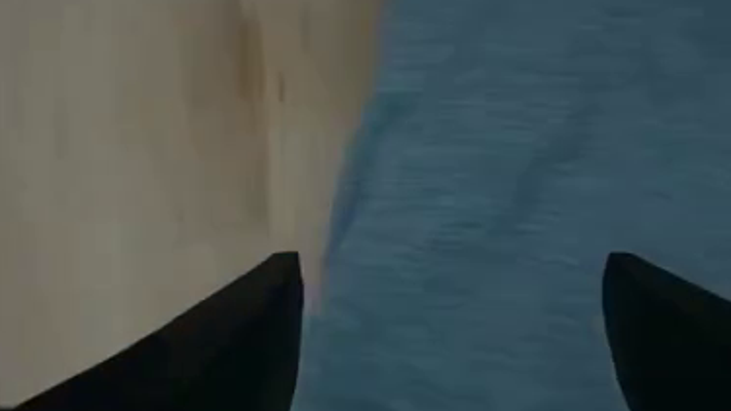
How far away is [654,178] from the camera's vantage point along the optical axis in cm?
19.5

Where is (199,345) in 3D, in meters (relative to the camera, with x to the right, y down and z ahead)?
(-0.019, 0.016, 0.073)

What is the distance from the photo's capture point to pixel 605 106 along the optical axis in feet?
0.65

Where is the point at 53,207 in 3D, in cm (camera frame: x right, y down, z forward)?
(-10.0, 0.0, 20.8)

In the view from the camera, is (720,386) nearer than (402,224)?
Yes

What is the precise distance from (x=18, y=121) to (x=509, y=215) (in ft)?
0.54

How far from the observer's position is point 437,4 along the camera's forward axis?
20.9 centimetres

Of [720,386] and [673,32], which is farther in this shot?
[673,32]

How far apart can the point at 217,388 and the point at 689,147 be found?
17.7cm

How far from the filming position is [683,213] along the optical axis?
19.2 centimetres

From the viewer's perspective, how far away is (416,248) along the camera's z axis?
0.647 feet

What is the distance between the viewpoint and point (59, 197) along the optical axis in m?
0.21

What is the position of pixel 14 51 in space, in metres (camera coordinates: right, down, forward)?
(-0.120, -0.053, 0.220)

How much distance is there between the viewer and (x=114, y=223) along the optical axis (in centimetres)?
20.6

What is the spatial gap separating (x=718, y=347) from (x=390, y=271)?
0.13 metres

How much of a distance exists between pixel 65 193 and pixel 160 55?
55mm

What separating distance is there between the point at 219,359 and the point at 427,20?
6.39 inches

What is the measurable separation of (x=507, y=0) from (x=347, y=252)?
0.325 ft

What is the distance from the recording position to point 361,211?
0.20m

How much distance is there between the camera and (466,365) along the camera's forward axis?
0.19 metres
